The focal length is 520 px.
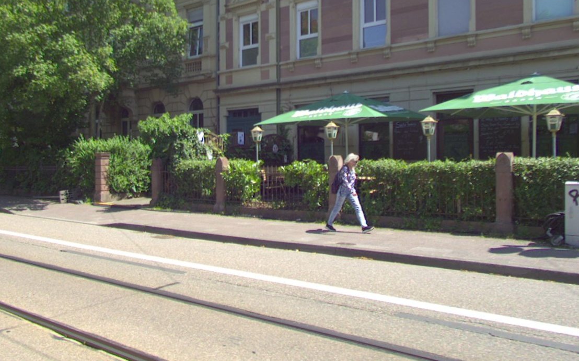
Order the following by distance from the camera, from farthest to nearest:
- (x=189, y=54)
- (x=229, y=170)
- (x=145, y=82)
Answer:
(x=145, y=82) → (x=189, y=54) → (x=229, y=170)

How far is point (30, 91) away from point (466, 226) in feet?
45.5

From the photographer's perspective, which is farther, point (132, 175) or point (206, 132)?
point (132, 175)

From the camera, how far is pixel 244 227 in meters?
10.5

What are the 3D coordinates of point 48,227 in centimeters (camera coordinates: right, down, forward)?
(-518, 100, 1069)

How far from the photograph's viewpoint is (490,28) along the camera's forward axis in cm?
1589

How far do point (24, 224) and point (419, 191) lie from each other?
860 cm

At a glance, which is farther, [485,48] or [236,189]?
[485,48]

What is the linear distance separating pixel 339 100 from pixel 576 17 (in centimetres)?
638

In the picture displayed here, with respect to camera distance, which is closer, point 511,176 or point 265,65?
point 511,176

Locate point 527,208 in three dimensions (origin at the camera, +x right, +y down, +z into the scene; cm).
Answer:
(427, 49, 1024)

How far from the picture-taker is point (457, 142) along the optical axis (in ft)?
55.4

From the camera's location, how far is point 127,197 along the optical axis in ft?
55.0

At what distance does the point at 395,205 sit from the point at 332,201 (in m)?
1.64

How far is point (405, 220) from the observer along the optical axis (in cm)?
1113

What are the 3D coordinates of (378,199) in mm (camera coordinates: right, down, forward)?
(1926, 383, 11922)

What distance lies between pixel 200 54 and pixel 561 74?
558 inches

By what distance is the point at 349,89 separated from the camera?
15434 mm

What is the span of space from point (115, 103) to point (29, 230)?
1680cm

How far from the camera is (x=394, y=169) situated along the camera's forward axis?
11560 millimetres

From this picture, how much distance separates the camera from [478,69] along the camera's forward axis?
16064 millimetres

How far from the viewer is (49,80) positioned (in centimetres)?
1553

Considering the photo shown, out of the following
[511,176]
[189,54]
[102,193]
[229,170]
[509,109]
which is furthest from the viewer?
[189,54]
